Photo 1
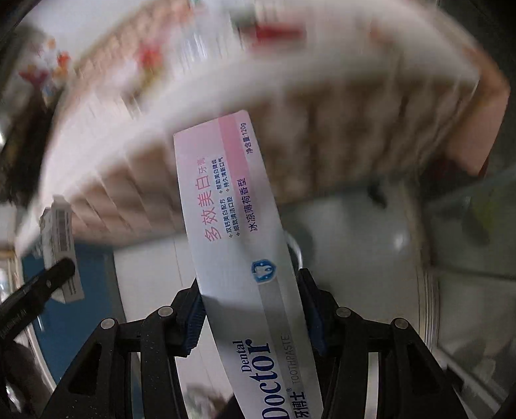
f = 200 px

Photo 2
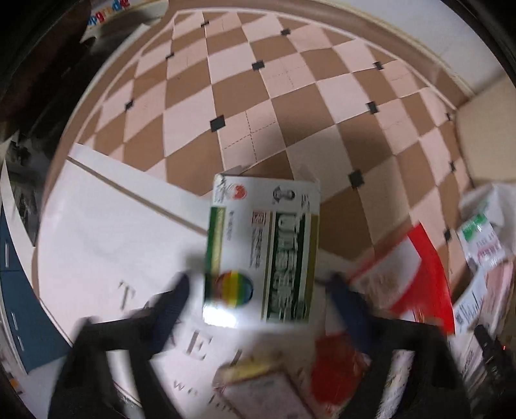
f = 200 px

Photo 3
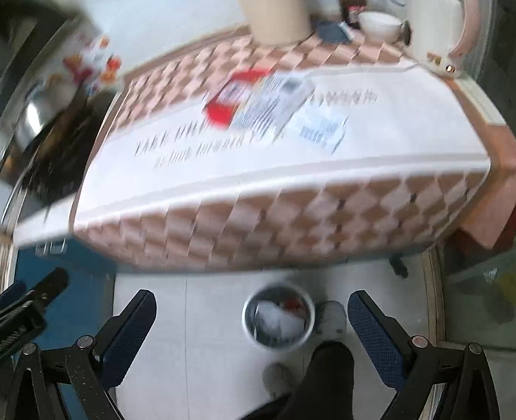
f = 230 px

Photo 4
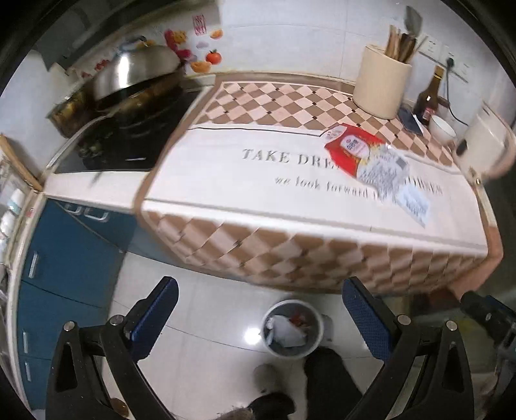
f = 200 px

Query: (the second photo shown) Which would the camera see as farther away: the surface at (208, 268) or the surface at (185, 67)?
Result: the surface at (185, 67)
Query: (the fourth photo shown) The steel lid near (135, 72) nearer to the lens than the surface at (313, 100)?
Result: yep
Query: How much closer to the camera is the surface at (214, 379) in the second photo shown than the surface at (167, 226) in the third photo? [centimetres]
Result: 26.0 cm
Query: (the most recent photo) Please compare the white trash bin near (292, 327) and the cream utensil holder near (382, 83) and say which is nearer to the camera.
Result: the cream utensil holder
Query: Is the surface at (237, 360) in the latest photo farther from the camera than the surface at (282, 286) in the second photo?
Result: yep
